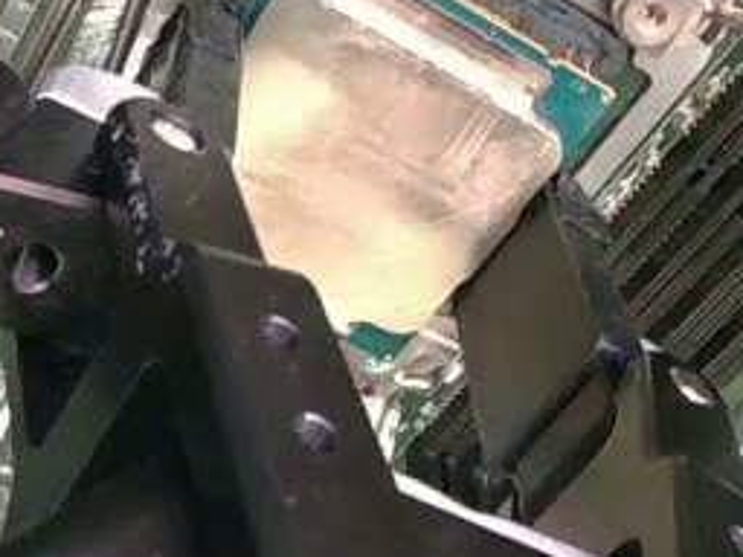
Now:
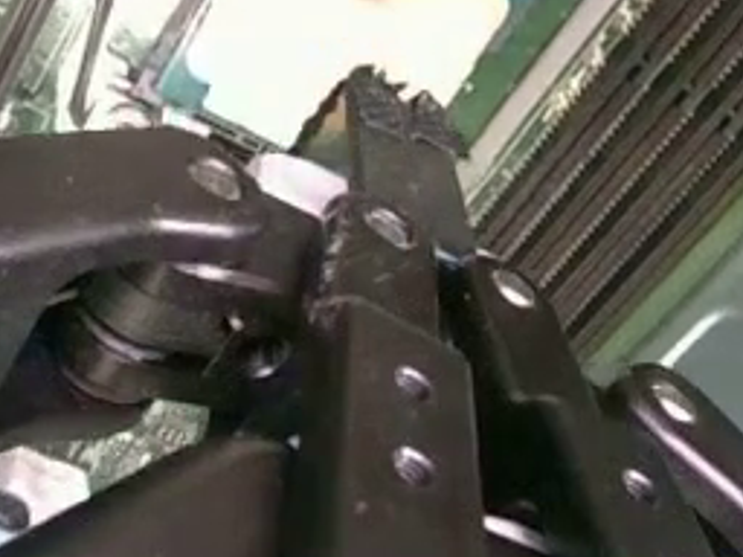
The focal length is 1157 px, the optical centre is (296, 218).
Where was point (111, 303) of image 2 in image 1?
moved
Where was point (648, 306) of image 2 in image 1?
hidden
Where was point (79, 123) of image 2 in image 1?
hidden
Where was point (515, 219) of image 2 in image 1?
hidden
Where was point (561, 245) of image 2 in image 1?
hidden
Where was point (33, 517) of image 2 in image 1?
out of view
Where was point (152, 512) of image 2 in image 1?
on the gripper
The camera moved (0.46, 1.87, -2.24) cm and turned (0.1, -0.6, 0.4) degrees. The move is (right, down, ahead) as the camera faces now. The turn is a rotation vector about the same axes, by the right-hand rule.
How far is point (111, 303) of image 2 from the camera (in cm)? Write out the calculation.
Same point in image 1: it moved, so can't triangulate
Estimated depth ≈ 10.6 cm
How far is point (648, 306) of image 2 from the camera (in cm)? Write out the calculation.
Same point in image 1: hidden, so can't triangulate
Estimated depth ≈ 22.9 cm
